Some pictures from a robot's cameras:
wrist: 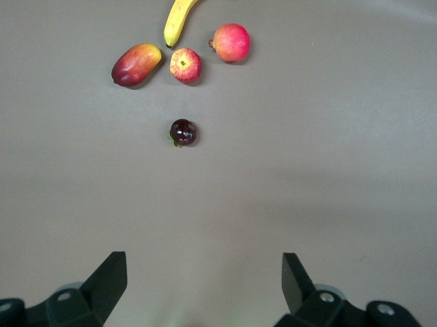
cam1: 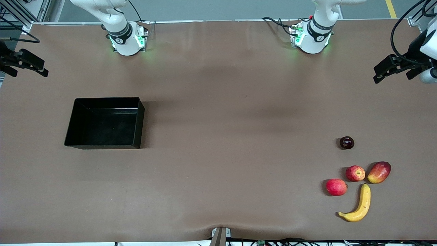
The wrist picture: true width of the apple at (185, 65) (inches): 2.6
